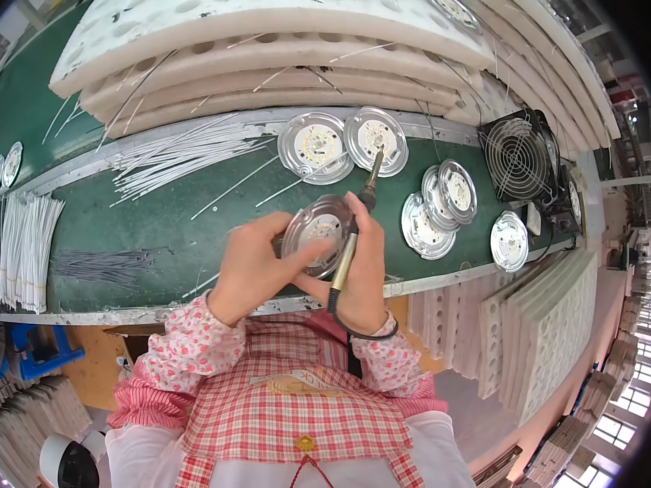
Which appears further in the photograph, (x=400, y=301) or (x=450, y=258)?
(x=400, y=301)

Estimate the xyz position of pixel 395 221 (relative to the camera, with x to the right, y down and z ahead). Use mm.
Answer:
(100, -32, 350)

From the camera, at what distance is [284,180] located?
1.025 feet

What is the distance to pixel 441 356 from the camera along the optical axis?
90.7 centimetres

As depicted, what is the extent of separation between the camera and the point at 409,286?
13.89 inches

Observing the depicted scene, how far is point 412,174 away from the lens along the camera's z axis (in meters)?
0.358

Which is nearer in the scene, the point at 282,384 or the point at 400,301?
the point at 282,384

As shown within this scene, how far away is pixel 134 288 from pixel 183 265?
8.3 cm

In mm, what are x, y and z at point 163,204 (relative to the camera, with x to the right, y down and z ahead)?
(-211, -55, 277)

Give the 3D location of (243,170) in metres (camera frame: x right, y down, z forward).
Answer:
(-0.105, -0.096, 0.301)

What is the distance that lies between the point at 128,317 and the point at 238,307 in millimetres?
198

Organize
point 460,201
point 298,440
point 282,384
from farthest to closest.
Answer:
point 460,201 > point 282,384 > point 298,440

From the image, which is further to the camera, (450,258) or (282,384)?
(450,258)

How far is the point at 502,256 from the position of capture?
1.280 ft

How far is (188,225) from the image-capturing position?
0.285 m

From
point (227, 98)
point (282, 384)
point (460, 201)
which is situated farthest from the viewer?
point (460, 201)

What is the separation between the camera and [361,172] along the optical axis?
1.097 ft

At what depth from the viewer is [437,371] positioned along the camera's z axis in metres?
1.309

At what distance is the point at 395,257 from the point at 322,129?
8.11 inches

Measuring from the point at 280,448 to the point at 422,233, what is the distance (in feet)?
1.084

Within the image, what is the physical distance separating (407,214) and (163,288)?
0.356 metres

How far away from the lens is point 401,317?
1209 millimetres

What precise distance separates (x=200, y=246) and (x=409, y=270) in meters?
0.292
